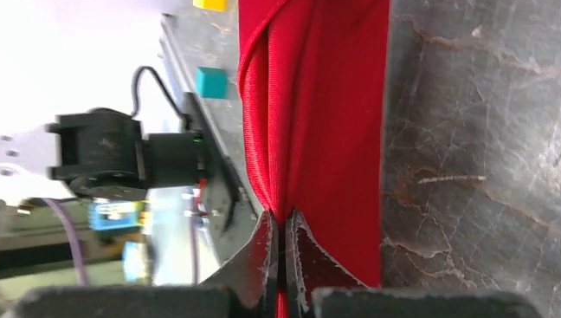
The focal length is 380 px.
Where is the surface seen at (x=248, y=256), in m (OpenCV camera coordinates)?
(-0.008, 0.025, 0.096)

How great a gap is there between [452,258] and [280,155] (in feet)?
0.290

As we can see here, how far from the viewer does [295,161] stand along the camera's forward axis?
0.140 meters

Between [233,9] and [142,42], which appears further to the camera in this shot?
[142,42]

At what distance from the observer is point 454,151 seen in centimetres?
15.5

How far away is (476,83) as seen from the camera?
0.477 feet

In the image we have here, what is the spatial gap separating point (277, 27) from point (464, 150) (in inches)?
3.50

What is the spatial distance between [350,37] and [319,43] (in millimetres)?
16

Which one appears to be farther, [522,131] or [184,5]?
[184,5]

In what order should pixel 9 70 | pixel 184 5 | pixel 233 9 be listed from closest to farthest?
pixel 233 9
pixel 184 5
pixel 9 70

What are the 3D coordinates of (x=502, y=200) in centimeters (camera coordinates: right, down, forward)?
(8.3, 1.6, 13.7)

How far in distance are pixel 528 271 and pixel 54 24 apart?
659mm

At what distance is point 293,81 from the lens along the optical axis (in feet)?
0.457

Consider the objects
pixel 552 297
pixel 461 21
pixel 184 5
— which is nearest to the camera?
pixel 552 297

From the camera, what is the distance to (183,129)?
50.5 centimetres

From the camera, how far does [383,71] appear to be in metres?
0.164

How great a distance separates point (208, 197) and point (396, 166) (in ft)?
0.961

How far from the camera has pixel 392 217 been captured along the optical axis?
18.8cm

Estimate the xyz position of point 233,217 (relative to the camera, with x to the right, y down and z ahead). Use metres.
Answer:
(-0.048, 0.061, 0.386)

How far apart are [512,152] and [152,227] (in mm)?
834

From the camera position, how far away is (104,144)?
36.7 cm

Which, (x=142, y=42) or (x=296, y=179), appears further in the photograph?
(x=142, y=42)

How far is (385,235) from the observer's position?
192 millimetres
